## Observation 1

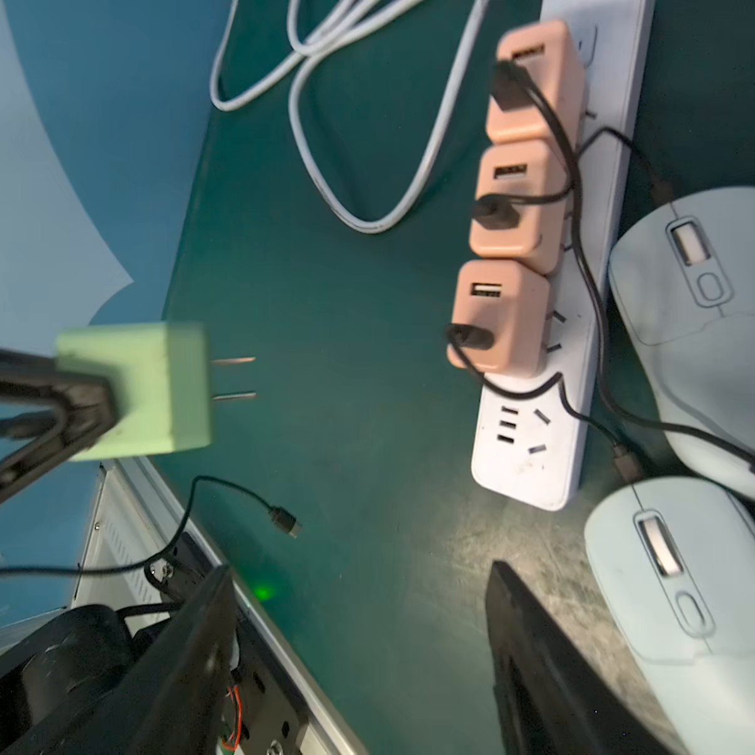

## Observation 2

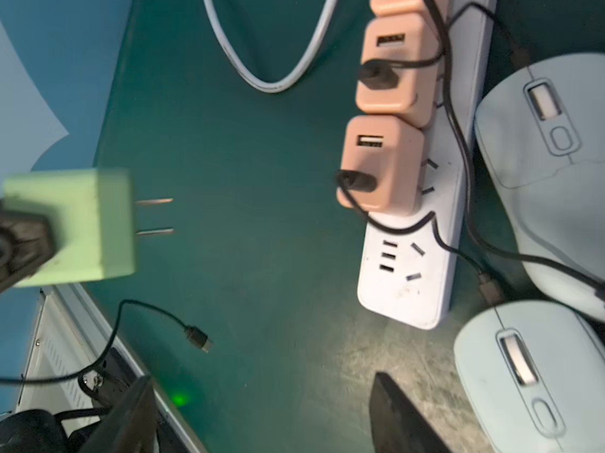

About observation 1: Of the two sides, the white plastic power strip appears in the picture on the right.
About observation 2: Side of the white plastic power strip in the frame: right.
